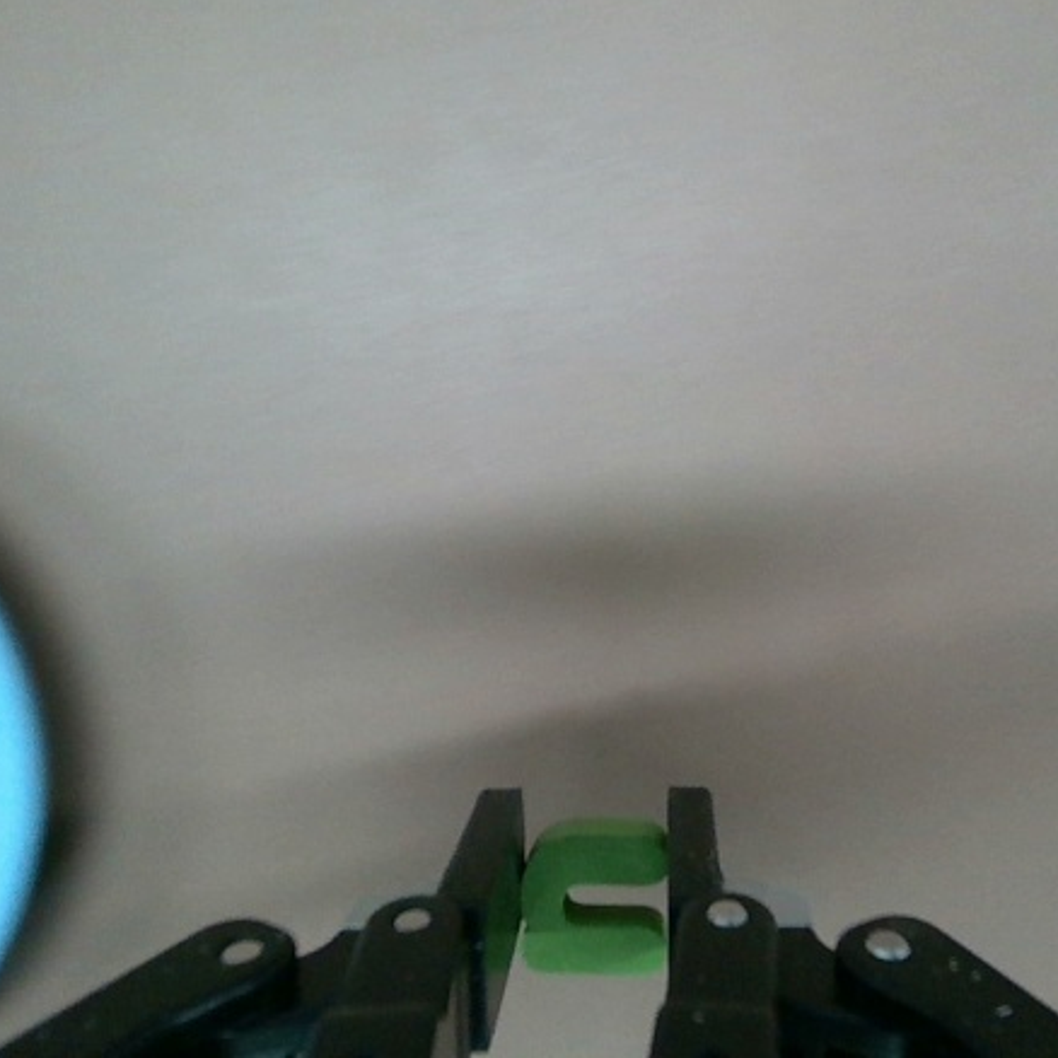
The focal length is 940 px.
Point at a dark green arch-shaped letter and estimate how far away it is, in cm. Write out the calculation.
Location: (549, 892)
Endpoints: (594, 820), (594, 972)
Size in pixels = 972 - 820 = 152 px
Physical size ≈ 2.4 cm
Distance from the camera = focal length * physical size / size in pixels = 940 * 2.4 / 152 = 14.8 cm
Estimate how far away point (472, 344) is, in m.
0.245
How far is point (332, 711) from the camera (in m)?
0.251
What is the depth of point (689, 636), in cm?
25.9
